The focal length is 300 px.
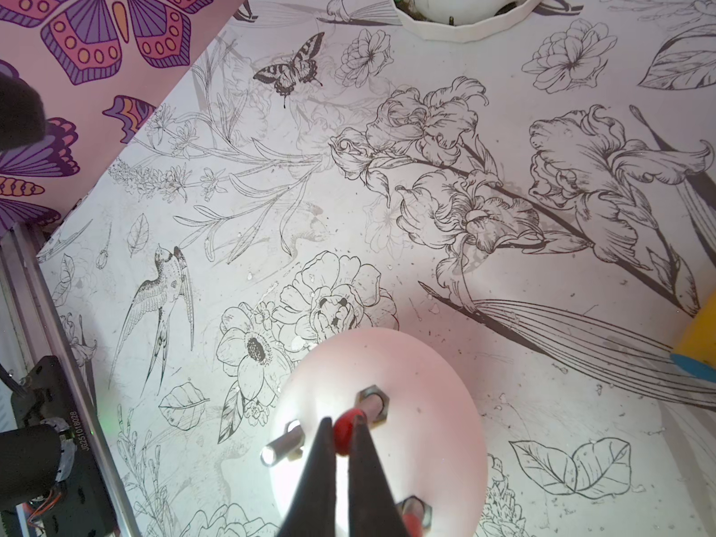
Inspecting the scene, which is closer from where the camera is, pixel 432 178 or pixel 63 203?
pixel 432 178

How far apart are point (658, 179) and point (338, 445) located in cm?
27.1

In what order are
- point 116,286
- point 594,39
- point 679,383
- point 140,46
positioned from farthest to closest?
point 140,46 → point 116,286 → point 594,39 → point 679,383

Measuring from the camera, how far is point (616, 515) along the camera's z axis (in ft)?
0.632

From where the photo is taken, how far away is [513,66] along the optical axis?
263 millimetres

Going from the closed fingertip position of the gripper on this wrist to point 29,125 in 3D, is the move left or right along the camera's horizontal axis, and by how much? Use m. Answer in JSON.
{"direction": "left", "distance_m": 0.100}

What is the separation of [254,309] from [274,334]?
31mm

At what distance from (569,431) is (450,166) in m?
0.196

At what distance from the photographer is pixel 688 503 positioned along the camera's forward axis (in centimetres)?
18.6

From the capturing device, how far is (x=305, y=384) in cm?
14.8

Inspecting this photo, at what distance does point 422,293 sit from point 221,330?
191mm

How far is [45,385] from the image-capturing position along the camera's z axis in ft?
1.044

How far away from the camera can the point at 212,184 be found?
32.2cm

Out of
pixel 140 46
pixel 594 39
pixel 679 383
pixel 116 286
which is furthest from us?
pixel 140 46

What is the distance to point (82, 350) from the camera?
32.9 cm

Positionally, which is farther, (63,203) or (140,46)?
(63,203)

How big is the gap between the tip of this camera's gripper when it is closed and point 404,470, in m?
0.043

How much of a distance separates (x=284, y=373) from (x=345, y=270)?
0.323 feet

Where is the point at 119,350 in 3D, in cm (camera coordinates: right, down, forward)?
(-25.9, 8.3, 31.4)

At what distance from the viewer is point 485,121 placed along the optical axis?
259 millimetres

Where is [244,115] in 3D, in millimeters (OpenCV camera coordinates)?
(-128, -160, 330)

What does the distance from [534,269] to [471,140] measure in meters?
0.111

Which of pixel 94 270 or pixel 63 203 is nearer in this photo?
pixel 94 270

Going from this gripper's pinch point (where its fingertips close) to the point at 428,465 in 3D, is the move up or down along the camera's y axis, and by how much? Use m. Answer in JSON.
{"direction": "down", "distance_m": 0.025}

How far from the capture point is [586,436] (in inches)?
8.00

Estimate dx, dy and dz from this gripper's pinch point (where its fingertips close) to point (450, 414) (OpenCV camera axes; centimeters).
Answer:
(4.7, 1.3, 4.6)

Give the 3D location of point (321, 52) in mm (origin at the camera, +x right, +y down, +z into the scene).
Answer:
(-40, -216, 319)
